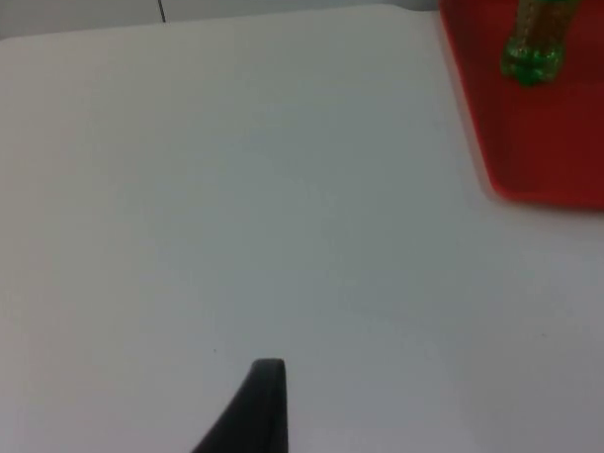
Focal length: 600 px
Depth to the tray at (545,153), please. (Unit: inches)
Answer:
Around 22.1 in.
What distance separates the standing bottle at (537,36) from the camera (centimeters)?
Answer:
Its depth is about 59.1 cm.
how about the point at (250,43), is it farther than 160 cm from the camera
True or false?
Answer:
false
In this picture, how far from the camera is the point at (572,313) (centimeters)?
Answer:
45.2 cm, roughly.
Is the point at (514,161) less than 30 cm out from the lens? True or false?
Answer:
false
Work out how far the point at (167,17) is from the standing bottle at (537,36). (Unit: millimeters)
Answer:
About 417 mm apart.
